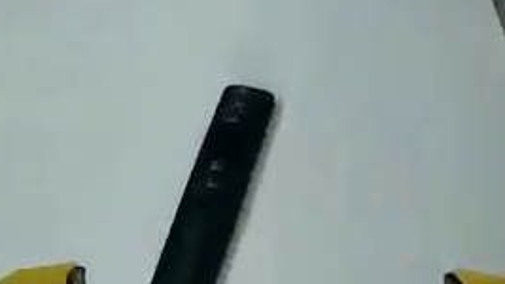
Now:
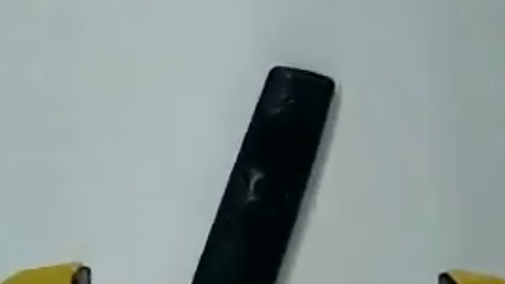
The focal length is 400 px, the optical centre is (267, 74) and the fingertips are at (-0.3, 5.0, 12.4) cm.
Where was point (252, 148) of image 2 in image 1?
[210, 147]
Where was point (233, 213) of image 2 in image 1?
[195, 197]
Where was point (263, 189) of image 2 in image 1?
[219, 179]
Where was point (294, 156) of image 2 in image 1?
[242, 153]
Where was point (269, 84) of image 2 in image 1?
[224, 98]
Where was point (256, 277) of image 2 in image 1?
[211, 251]
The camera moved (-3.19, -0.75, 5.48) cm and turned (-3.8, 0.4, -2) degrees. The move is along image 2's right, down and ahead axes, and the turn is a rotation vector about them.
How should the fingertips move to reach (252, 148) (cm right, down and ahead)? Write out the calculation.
Same point in image 1: (210, 147)
Lens distortion: small
Without the rotation = (210, 147) rotated by (3.8, -0.4, 2) degrees = (206, 118)
Shift in x = 206 - 252 = -46 px
Pixels from centre = 206 - 267 = -61 px
Depth = (focal length * move right - pixels from centre * move ahead) / shift = (400 * (-3.19) - (-61) * 5.48) / (-46) = (-1276 - (-334.28)) / (-46) = -941.72 / (-46) = 20.5 cm
Right of the camera = (x - centre x) * depth / focal length = (252 - 267) * 20.5 / 400 = -0.8 cm
Down from the camera = (y - centre y) * depth / focal length = (148 - 74) * 20.5 / 400 = 3.8 cm
From the fingertips = (right, down, depth) - fingertips = (-0.8, 3.8, 20.5) - (-0.3, 5.0, 12.4) = (-0.5, -1.2, 8.1) cm
Between the fingers? no
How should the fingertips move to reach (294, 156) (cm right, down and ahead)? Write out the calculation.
Same point in image 1: (242, 153)
Lens distortion: small
Without the rotation = (242, 153) rotated by (3.8, -0.4, 2) degrees = (237, 125)
Shift in x = 237 - 294 = -57 px
Pixels from centre = 237 - 267 = -30 px
Depth = (focal length * move right - pixels from centre * move ahead) / shift = (400 * (-3.19) - (-30) * 5.48) / (-57) = (-1276 - (-164.4)) / (-57) = -1111.6 / (-57) = 19.5 cm
Right of the camera = (x - centre x) * depth / focal length = (294 - 267) * 19.5 / 400 = 1.3 cm
Down from the camera = (y - centre y) * depth / focal length = (156 - 74) * 19.5 / 400 = 4.0 cm
From the fingertips = (right, down, depth) - fingertips = (1.3, 4.0, 19.5) - (-0.3, 5.0, 12.4) = (1.6, -1.0, 7.1) cm
Between the fingers? no
